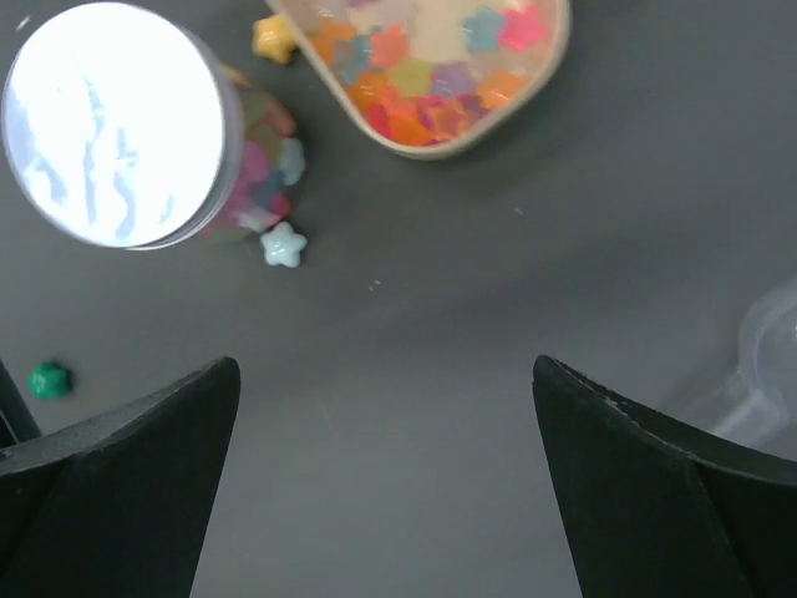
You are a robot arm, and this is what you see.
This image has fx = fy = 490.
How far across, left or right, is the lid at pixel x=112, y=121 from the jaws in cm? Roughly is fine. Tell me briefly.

Estimate: 10cm to the left.

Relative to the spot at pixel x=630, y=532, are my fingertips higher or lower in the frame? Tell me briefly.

In the frame, the fingertips appear higher than the spot at pixel x=630, y=532.

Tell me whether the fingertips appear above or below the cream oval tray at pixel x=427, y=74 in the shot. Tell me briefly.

In the shot, the fingertips are below the cream oval tray at pixel x=427, y=74.

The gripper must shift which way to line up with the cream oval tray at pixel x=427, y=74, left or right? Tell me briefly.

Right for the cream oval tray at pixel x=427, y=74.

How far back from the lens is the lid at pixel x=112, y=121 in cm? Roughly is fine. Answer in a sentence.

It's 17cm away.

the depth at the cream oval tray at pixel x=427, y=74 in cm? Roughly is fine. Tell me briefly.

24cm.

